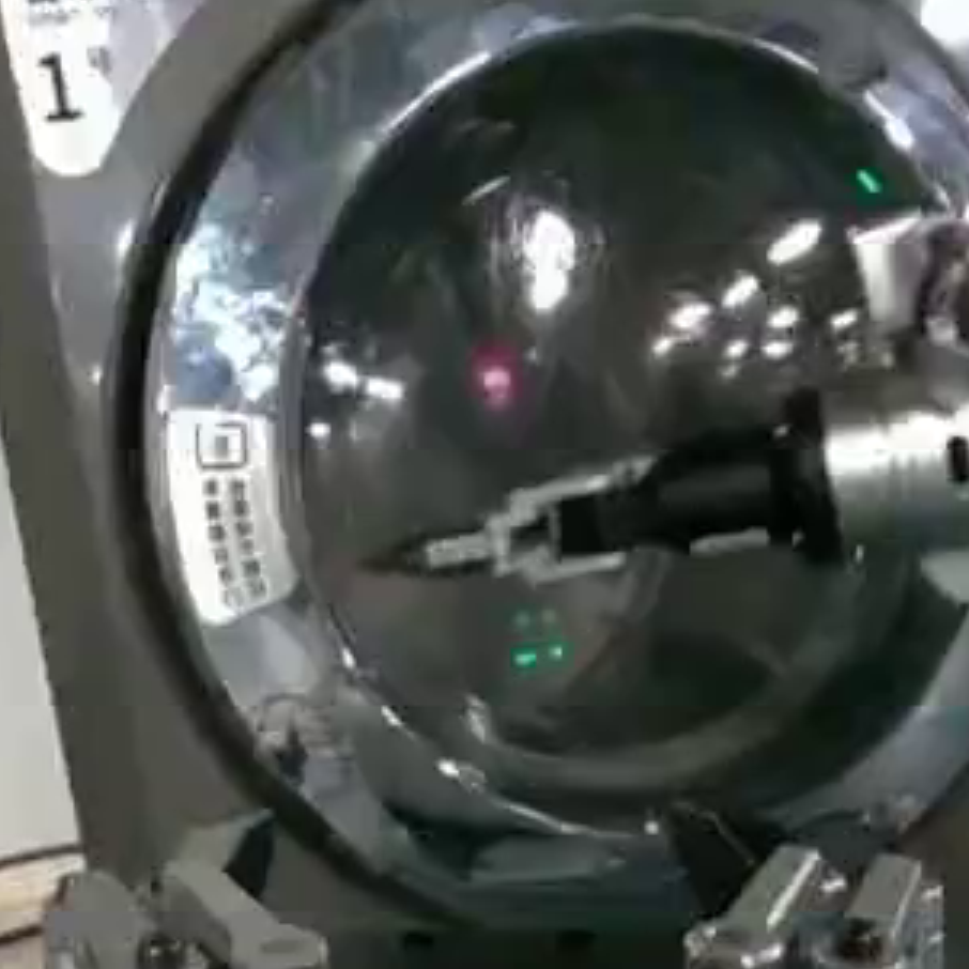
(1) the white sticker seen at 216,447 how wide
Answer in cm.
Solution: 5.3 cm wide.
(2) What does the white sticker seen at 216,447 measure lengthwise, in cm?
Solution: 10.5 cm.
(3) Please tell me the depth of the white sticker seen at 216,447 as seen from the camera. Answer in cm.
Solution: About 54.4 cm from the camera.
